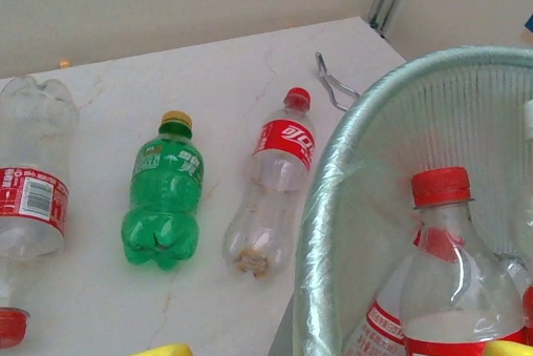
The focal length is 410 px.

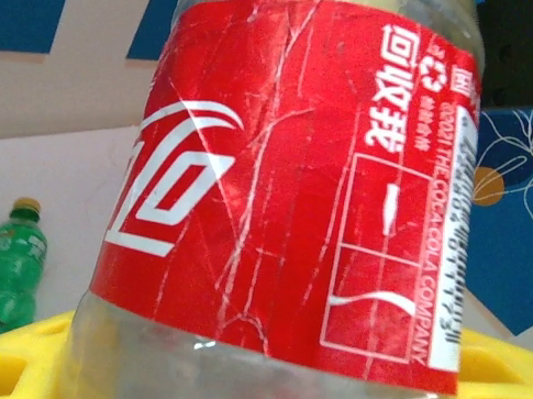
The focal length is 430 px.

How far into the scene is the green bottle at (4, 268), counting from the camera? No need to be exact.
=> The green bottle at (4, 268) sits about 41 cm away.
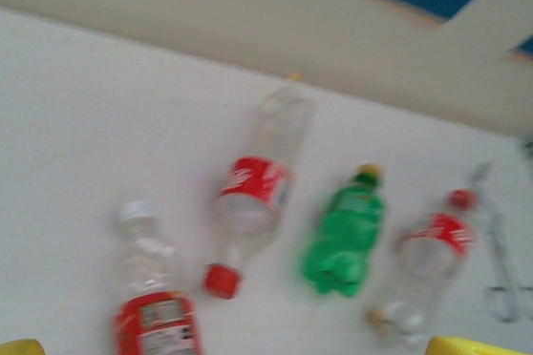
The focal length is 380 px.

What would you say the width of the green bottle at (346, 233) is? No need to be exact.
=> Something like 6 cm.
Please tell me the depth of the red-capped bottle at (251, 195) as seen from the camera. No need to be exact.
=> 32 cm from the camera.
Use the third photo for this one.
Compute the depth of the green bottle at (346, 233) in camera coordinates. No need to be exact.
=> 36 cm from the camera.
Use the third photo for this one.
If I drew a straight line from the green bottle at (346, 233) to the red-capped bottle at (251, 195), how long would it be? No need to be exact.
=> Close to 11 cm.
